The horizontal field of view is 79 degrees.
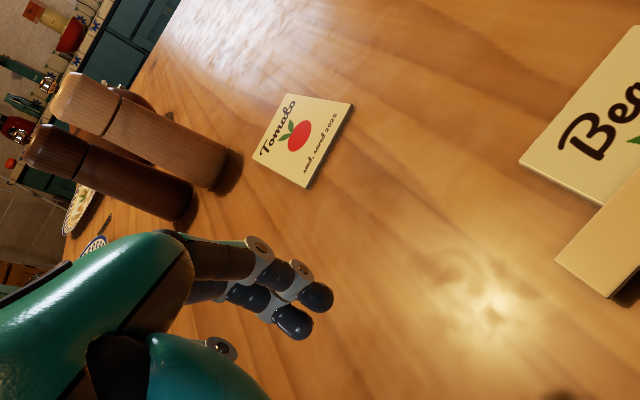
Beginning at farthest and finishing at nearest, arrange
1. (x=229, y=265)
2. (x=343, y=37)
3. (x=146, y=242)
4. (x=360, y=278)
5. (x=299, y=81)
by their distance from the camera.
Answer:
(x=299, y=81), (x=343, y=37), (x=360, y=278), (x=229, y=265), (x=146, y=242)

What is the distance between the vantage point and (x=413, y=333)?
19.2 centimetres

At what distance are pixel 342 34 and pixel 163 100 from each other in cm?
54.8

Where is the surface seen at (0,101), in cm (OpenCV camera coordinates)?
(-215.2, -66.4, 262.5)

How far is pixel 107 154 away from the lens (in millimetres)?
422

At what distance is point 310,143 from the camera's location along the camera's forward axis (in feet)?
1.044

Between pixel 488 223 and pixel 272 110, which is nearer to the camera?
pixel 488 223

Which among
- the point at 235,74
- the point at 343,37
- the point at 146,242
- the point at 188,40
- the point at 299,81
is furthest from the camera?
the point at 188,40

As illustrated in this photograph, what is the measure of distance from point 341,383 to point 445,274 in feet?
0.272

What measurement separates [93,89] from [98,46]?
2.246m

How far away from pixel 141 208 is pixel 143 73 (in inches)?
31.67

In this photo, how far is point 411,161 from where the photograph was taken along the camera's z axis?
0.237m

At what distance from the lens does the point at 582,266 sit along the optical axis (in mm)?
144

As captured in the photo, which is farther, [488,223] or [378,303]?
[378,303]

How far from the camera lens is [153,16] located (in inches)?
87.60

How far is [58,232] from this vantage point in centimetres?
320.8

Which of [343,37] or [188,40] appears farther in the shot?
[188,40]

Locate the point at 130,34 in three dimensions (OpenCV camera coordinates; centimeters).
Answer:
(-108.3, -94.6, 222.6)

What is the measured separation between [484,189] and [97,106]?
337mm

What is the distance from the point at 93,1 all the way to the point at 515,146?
3117mm

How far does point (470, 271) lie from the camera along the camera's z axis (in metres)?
0.183

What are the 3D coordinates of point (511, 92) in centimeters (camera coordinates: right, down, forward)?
(10.1, -5.7, 20.5)

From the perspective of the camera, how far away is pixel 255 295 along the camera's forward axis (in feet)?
0.397
